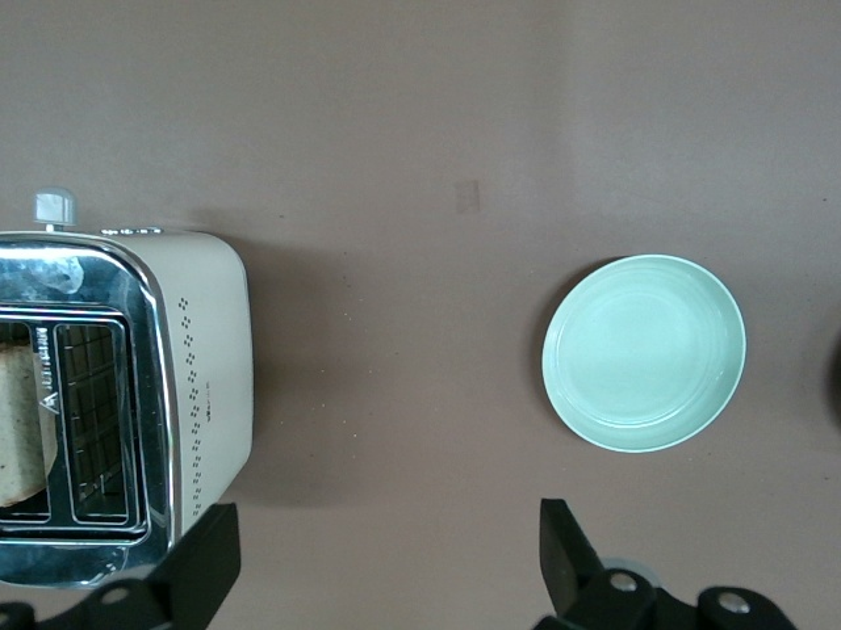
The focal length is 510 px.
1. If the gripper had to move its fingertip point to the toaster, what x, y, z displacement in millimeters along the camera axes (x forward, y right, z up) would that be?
(161, -181, 33)
